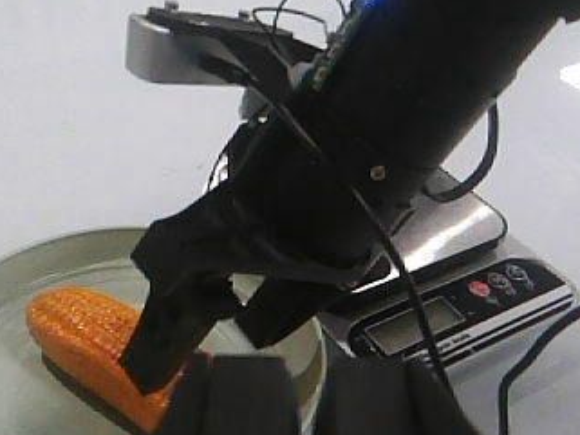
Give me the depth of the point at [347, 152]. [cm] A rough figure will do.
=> 31
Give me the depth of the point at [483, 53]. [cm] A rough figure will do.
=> 29
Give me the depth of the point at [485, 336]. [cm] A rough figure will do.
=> 47
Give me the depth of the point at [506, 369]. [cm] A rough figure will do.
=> 48
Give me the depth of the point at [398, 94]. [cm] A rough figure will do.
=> 30
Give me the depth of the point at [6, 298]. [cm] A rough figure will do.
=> 48
